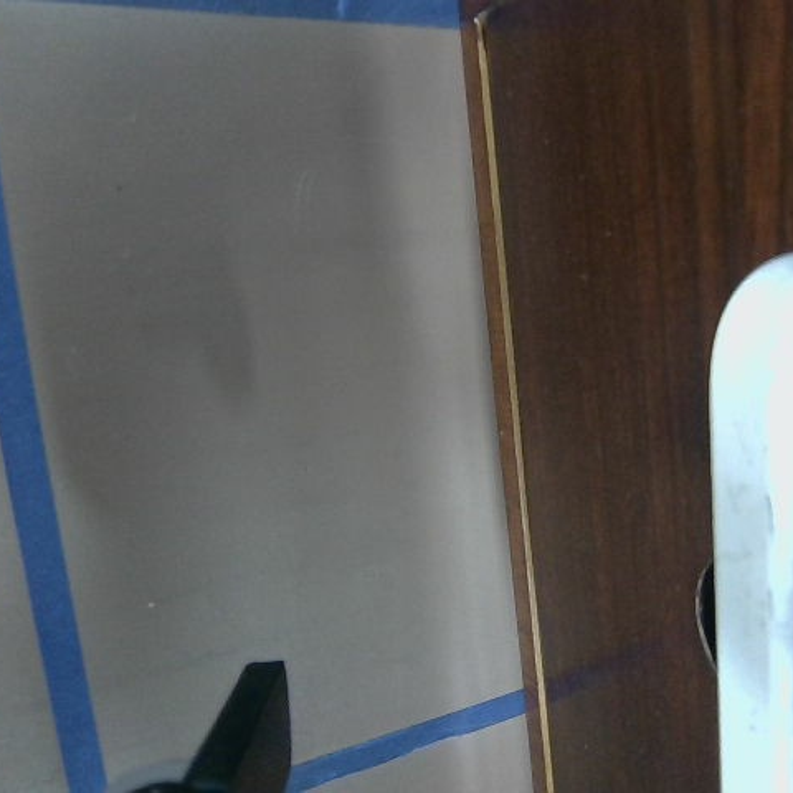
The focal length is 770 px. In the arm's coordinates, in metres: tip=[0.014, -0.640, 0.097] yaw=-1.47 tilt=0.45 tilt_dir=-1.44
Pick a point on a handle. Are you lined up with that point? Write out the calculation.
Handle: pixel (767, 529)
Spot straight below the gripper: (361, 548)
Gap right in the image: about 0.012 m
Gap up in the image: about 0.042 m
Image right, in the arm's axes = (cos(yaw), sin(yaw)) = (cos(-1.47), sin(-1.47)) = (0.101, -0.995)
Image up, in the arm's axes = (-sin(yaw), cos(yaw)) = (0.995, 0.101)
Move = gap right * image right + gap up * image up = 0.012 * (0.101, -0.995) + 0.042 * (0.995, 0.101) = (0.043, -0.008) m
Target = tip + move = (0.014, -0.640) + (0.043, -0.008) = (0.057, -0.648) m
Distance to move = sqrt(0.043^2 + (-0.008)^2) = 0.044 m
Lined up (within 0.02 m)? 0.044 >= 0.02, so no
